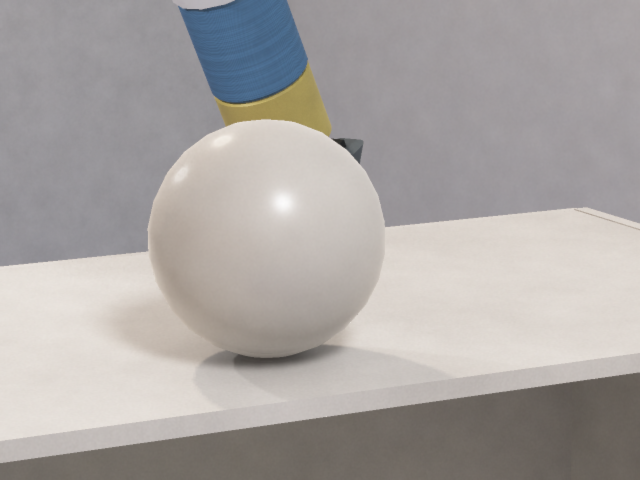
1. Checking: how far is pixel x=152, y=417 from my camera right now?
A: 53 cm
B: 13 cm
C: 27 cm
A
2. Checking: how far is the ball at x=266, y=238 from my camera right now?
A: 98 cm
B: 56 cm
B
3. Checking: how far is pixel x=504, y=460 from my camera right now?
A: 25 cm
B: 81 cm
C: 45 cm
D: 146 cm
B
